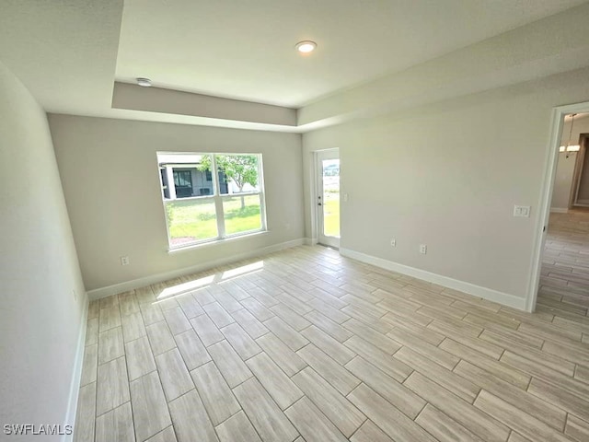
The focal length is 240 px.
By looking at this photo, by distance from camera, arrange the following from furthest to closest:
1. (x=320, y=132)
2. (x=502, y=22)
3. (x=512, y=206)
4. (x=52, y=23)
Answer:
(x=320, y=132) > (x=512, y=206) > (x=502, y=22) > (x=52, y=23)

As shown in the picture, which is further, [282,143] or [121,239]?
[282,143]

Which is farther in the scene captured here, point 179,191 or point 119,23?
point 179,191

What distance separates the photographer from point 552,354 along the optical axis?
2.12 m

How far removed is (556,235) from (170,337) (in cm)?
774

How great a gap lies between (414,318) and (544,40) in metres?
2.69

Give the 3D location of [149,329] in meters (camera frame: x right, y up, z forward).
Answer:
(-1.60, -1.20, 2.70)

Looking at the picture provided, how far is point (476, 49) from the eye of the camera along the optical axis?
222 cm

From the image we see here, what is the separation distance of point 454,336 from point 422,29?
2.76 m

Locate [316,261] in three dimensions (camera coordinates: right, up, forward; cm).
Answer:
(41, -75, 459)

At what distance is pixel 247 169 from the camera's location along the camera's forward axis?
4.71 m

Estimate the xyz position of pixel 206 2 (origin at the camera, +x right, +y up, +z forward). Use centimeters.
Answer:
(-57, 142, 159)

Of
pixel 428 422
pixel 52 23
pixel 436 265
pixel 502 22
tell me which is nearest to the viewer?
pixel 52 23

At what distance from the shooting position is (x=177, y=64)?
7.99 feet

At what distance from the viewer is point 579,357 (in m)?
2.06

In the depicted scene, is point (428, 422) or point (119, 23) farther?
point (428, 422)

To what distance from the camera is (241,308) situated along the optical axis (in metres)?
3.04

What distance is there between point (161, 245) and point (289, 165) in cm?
286

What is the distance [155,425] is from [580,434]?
2.68 metres

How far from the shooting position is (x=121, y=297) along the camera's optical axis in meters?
3.41

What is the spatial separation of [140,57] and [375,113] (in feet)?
9.70

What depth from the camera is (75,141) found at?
307 centimetres

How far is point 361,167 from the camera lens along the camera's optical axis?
421 cm
